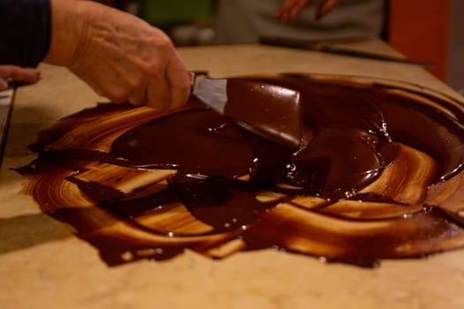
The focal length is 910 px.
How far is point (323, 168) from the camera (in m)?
0.927
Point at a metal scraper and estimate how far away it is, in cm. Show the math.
Pixel: (255, 107)
Endpoints: (193, 81), (300, 125)
Size in pixels = √((300 - 193)² + (125 - 81)²) = 116 px
True size ≈ 11.5 cm
Depth = focal length × true size / size in pixels = 910 × 11.5 / 116 = 90.2 cm
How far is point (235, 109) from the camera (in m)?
0.896
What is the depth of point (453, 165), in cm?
93.3
